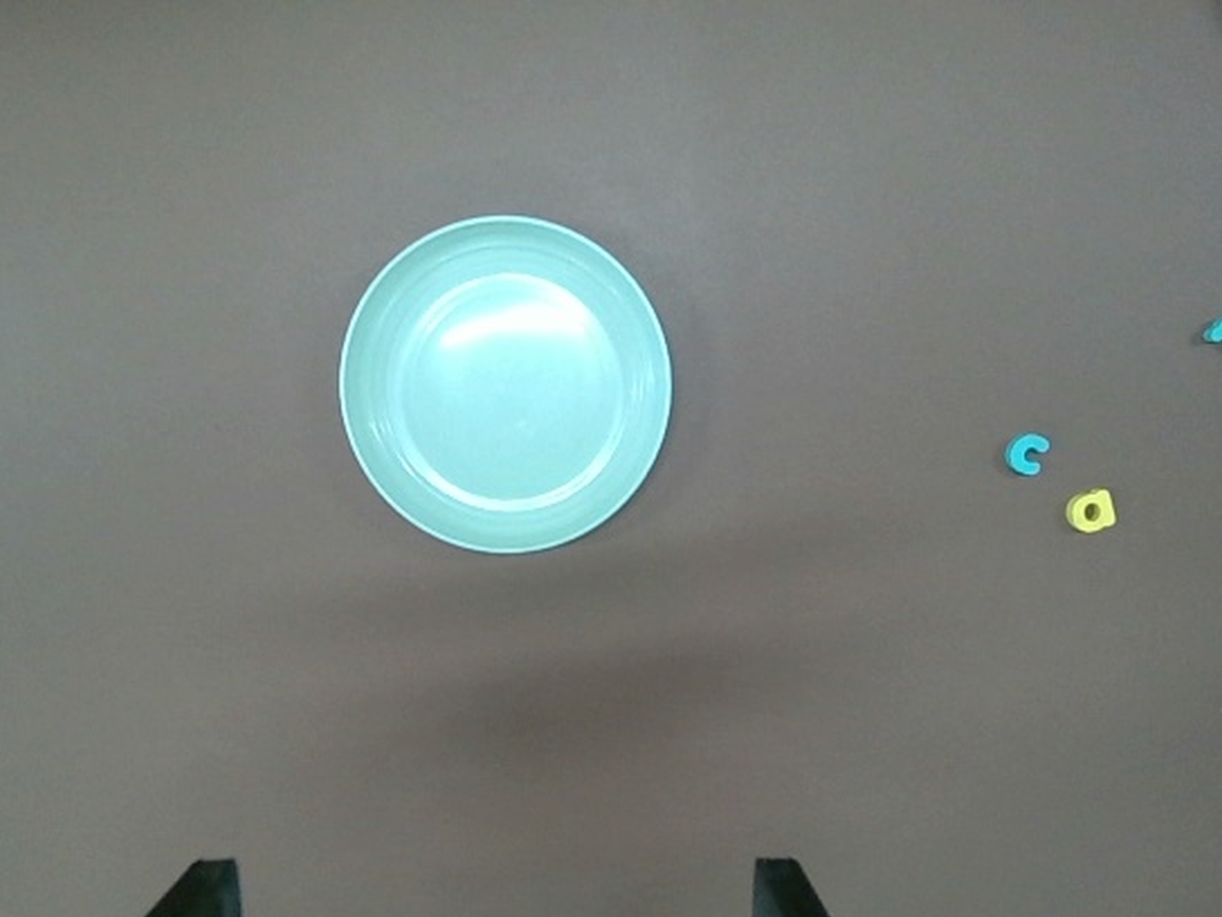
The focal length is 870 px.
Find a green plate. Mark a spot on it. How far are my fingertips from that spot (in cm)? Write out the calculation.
Where the fingertips would meet: pixel (500, 878), depth ≈ 16.4 cm
Green plate: pixel (506, 380), depth ≈ 53.5 cm
Forward = object depth − fingertip depth = 53.5 − 16.4 = 37.1 cm
Right of the fingertips ≈ -1.9 cm
Down from the fingertips ≈ -16.5 cm
Distance = √(forward² + right² + down²) = √(37.1² + (-1.9)² + (-16.5)²) = 40.6 cm
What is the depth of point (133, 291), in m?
0.54
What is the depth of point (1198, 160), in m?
0.50
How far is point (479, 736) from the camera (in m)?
0.59
